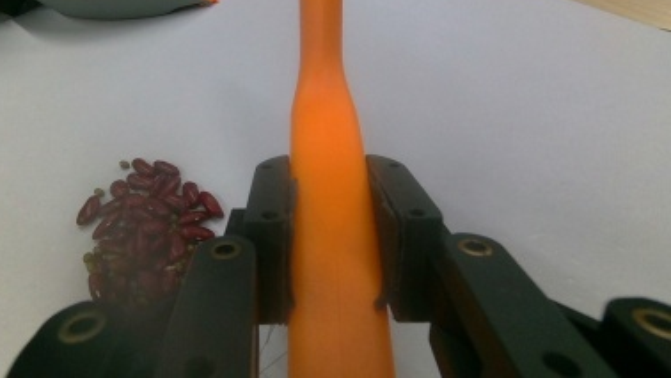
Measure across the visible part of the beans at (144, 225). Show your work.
Real span ~ 6.5 cm
Edge pixels: (93, 295), (180, 178)
Span in the image = sqrt((180 - 93)**2 + (295 - 178)**2) = 146 px
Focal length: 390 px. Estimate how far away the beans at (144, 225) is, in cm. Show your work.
Depth = focal length * real span / span in the image = 390 * 6.5 / 146 = 17.4 cm
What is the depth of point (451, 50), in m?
0.250
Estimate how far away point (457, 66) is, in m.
0.240
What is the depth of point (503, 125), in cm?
20.8
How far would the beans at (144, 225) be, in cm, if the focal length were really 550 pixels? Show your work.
Depth = focal length * real span / span in the image = 550 * 6.5 / 146 = 24.5 cm
